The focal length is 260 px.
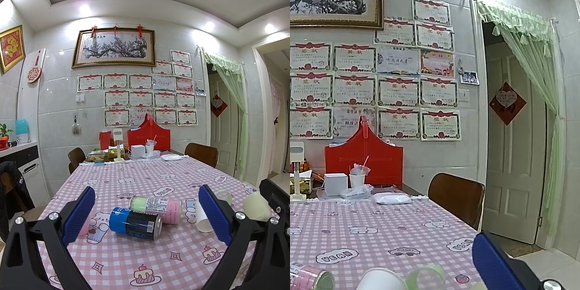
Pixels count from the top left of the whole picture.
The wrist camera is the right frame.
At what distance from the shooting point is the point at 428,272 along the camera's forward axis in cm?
44.4

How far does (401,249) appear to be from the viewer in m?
0.544

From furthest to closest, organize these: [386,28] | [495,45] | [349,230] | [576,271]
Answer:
[495,45] > [576,271] > [386,28] > [349,230]

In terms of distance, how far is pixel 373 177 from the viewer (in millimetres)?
1286

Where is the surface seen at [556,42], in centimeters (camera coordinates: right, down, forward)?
(115.6, -91.5, 202.0)

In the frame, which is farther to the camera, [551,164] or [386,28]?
[551,164]

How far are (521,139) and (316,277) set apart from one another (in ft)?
7.581

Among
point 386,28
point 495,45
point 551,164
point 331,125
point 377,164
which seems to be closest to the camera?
point 377,164

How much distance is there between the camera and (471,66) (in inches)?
67.81

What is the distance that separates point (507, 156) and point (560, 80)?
0.904 m

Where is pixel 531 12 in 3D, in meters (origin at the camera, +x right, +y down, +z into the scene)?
(0.931, -1.160, 1.966)

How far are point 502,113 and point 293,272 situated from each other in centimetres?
243.2

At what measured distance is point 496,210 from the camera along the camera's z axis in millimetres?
2551

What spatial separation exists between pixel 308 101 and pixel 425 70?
2.450 ft

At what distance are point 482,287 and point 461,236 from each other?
1.206 ft

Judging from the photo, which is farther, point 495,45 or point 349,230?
point 495,45

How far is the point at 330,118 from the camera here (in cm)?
138.5

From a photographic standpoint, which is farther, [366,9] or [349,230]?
[366,9]

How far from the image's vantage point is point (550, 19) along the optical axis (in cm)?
205.1

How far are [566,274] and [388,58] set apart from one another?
204.1 cm

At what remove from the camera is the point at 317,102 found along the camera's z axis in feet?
4.433

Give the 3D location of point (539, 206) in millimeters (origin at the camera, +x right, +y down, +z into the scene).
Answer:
(1011, 538, 2215)

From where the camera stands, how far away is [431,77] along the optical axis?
161.4cm
